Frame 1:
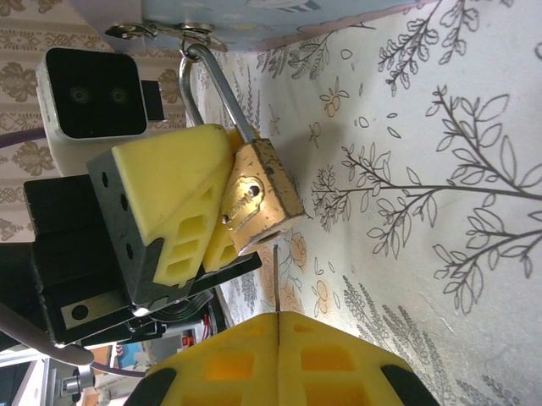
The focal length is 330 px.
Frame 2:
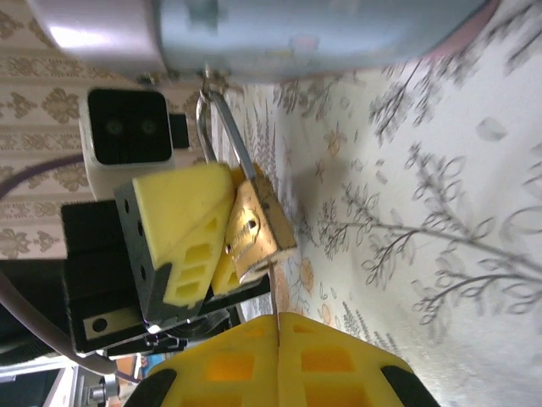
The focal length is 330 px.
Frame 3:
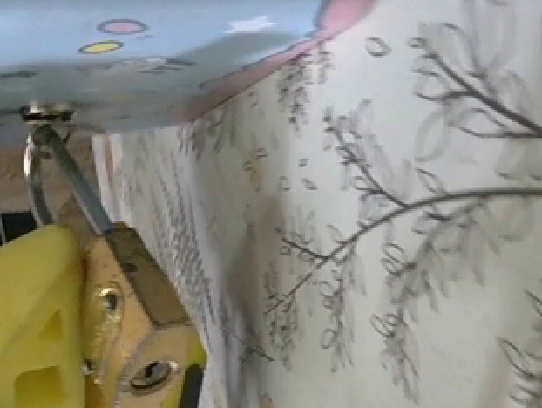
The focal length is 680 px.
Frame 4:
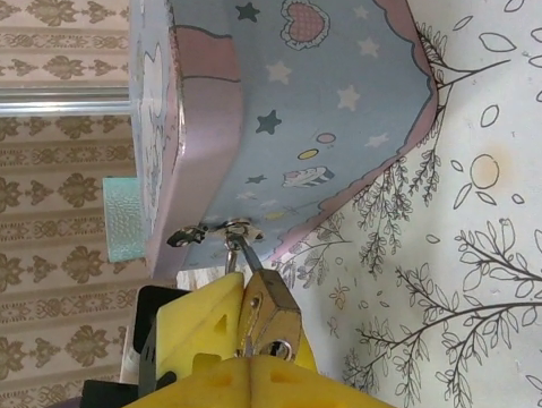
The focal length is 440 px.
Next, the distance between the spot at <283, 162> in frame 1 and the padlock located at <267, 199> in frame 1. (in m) 0.075 m.
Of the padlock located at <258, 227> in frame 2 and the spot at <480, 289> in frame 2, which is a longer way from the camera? The padlock located at <258, 227> in frame 2.
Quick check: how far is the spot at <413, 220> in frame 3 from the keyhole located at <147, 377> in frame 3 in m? 0.062 m.
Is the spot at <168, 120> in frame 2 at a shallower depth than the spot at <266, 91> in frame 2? Yes.
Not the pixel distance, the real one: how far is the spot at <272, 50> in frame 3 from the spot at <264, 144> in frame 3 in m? 0.039 m.
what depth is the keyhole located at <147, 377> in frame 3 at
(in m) 0.126 m.
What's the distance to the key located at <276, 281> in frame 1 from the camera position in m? 0.186 m.
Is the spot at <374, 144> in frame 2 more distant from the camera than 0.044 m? Yes.
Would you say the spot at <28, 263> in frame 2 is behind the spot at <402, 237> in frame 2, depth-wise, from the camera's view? Yes.
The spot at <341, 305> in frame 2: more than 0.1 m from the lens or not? Yes.
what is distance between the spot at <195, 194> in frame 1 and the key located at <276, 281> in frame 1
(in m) 0.102 m.
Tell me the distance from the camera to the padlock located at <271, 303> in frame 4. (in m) 0.123 m.
